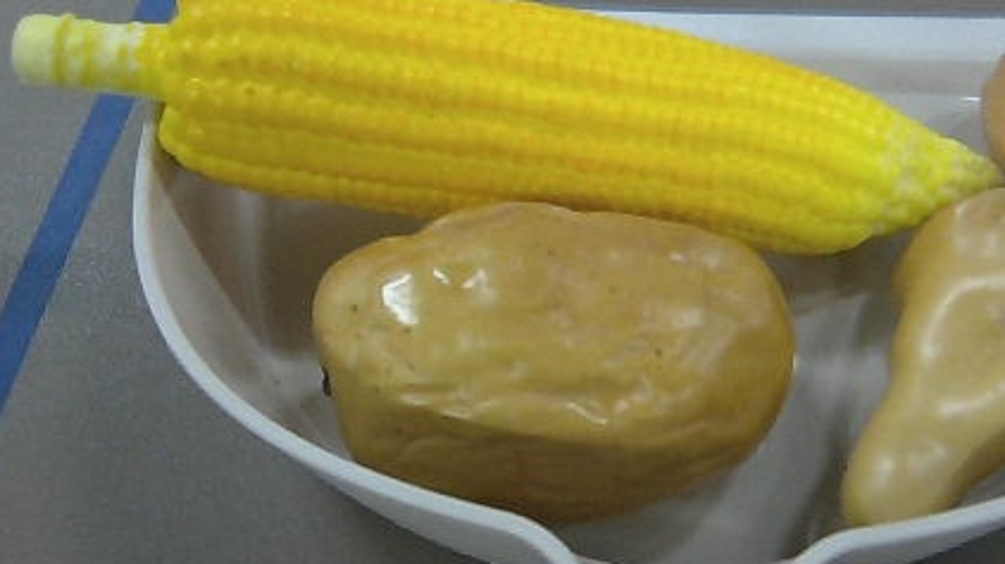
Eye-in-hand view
Tell me the actual length of the corn. (Unit: centimeters) Answer in JSON. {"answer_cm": 19.8}
How wide is the corn, for grasping purposes in centimeters? Answer in JSON. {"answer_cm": 4.0}
Looking at this photo, what's the depth of the corn in centimeters? Answer in JSON. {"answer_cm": 20.9}
